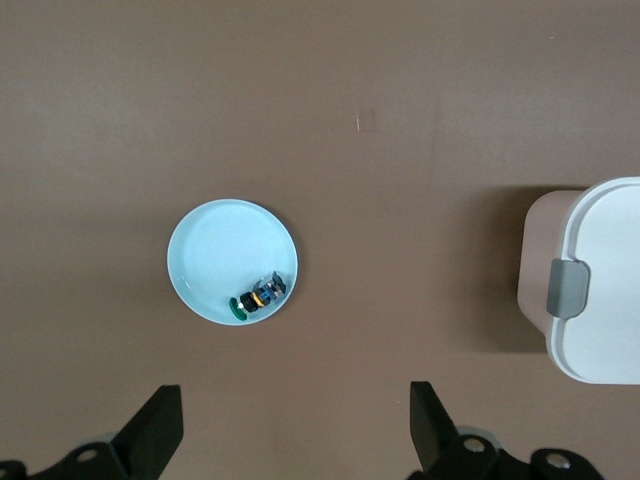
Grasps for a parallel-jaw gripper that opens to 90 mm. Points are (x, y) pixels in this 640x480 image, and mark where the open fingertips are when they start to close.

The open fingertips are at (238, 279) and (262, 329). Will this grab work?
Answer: Yes

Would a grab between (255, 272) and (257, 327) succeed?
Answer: Yes

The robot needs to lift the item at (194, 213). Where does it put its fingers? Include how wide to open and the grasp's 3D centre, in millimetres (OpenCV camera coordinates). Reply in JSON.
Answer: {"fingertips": [[252, 278], [286, 308]], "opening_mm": 67, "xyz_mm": [-78, 72, 566]}

